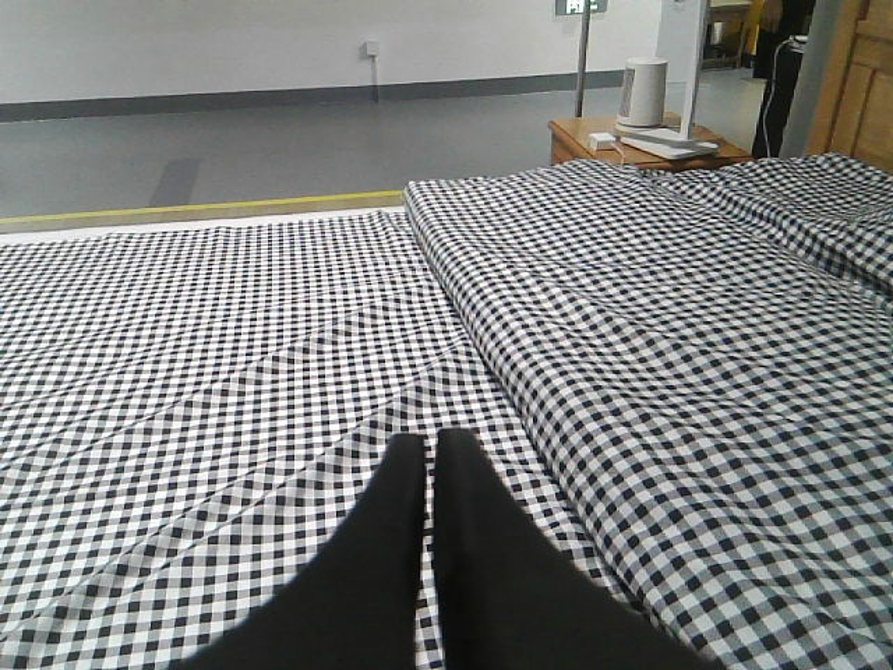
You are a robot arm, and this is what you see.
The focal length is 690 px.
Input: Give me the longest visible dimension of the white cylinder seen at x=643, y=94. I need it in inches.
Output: Around 7.1 in, longest side.
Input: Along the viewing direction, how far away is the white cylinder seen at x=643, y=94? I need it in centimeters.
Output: Looks like 194.4 cm.
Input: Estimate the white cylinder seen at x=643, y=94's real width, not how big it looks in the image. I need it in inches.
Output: Looks like 4.5 in.
